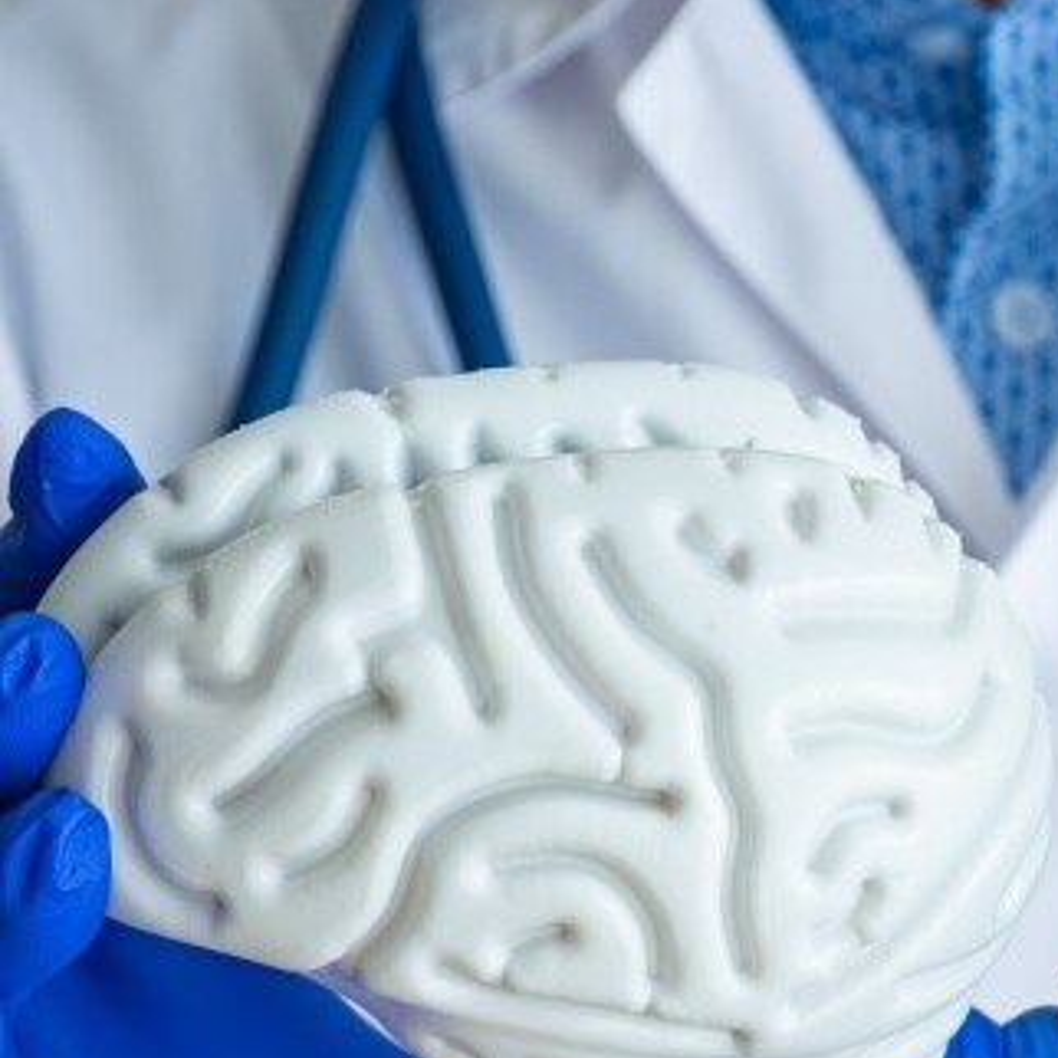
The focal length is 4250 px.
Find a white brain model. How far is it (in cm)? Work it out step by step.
Location: (576, 740)
Endpoints: (64, 573), (1020, 898)
Size in the image = sqrt((1020 - 64)^2 + (898 - 573)^2) = 1010 px
Real size: about 12.4 cm
Distance from the camera = focal length * real size / size in the image = 4250 * 12.4 / 1010 = 52.2 cm
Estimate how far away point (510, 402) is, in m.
0.551
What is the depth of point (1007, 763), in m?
0.537
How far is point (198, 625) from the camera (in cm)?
51.9
